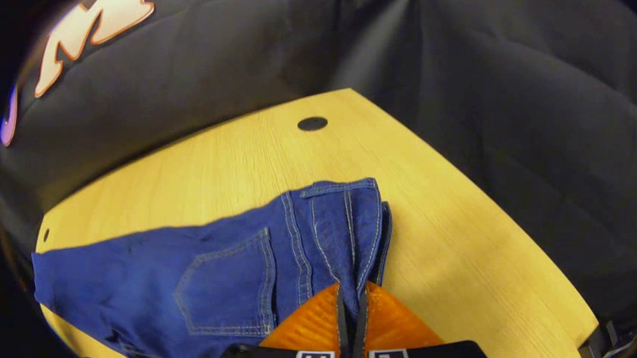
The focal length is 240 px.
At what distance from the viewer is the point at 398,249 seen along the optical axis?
0.203m

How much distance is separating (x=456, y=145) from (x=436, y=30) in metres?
0.372

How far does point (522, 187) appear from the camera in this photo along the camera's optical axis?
42.4cm

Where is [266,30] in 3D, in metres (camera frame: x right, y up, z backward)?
(-0.117, 0.335, -0.385)

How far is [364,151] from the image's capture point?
33.6cm

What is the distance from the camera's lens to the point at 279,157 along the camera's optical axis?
0.357 m

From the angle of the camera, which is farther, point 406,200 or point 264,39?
point 264,39

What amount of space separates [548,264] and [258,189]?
0.359 m

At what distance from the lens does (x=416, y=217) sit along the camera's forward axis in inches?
9.03

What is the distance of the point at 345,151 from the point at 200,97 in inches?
13.49

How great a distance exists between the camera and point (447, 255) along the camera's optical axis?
187 millimetres

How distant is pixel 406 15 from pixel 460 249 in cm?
59.6

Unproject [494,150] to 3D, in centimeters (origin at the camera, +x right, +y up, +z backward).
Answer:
(43.9, 8.7, -47.9)

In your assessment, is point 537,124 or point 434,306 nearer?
point 434,306

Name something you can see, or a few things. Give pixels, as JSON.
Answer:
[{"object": "waistband", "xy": [345, 239]}]

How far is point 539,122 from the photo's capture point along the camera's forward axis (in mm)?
325

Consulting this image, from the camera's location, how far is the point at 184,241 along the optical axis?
23.1 centimetres

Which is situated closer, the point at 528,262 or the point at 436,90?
the point at 528,262
